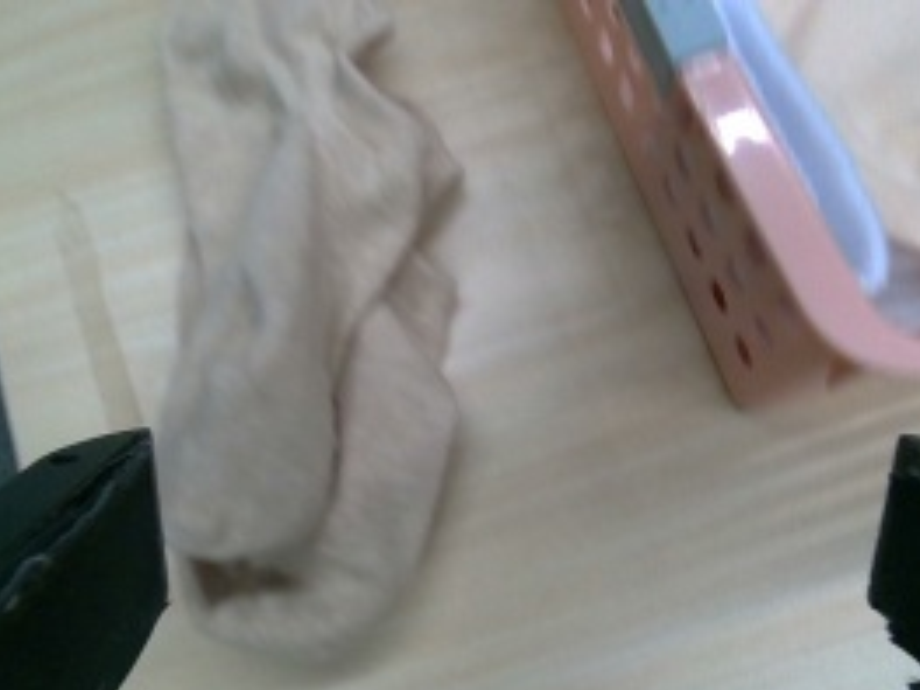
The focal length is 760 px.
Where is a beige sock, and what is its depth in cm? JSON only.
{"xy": [306, 415], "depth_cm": 18.5}
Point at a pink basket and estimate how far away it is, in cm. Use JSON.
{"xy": [771, 348], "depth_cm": 16.9}
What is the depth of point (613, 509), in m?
0.203
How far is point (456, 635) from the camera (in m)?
0.199
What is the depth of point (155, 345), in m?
0.218
